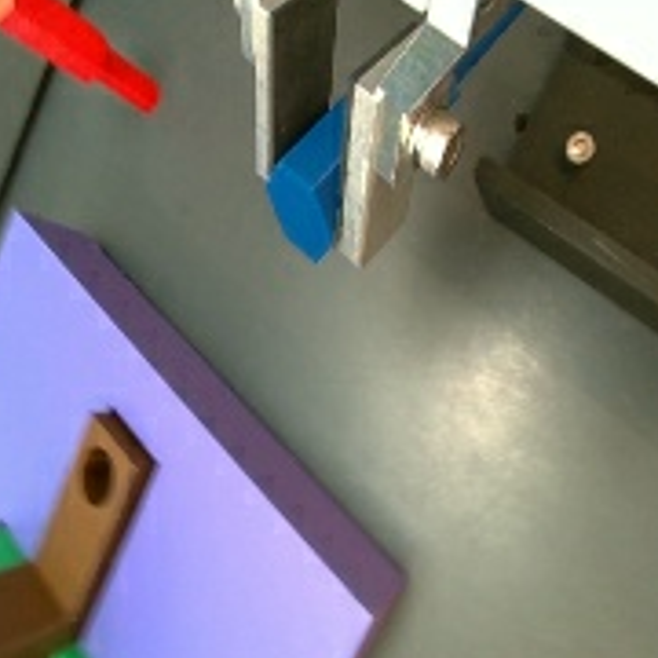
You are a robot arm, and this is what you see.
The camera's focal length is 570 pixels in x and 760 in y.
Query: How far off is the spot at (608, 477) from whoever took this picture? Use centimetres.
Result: 23.0 centimetres
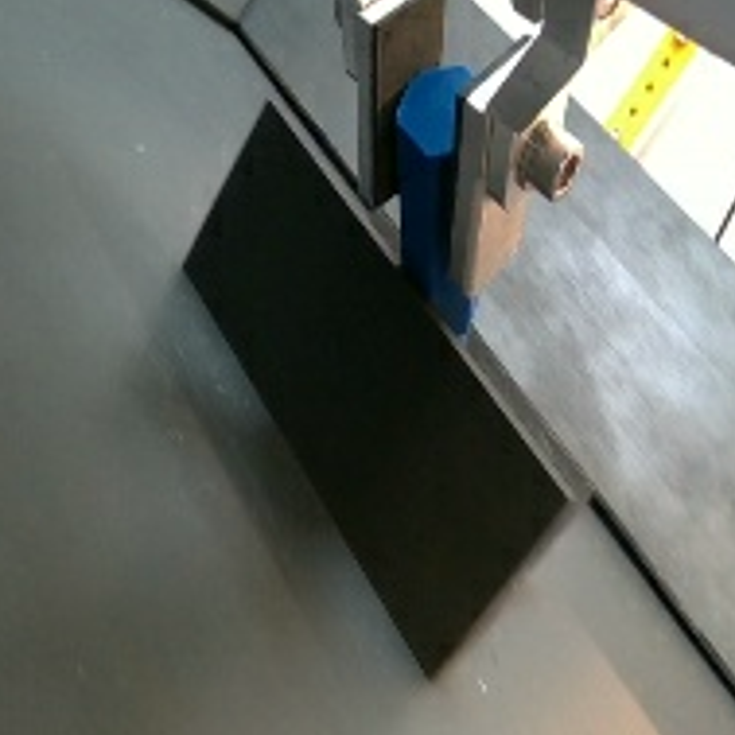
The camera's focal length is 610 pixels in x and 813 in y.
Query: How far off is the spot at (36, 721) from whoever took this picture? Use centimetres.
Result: 8.5 centimetres
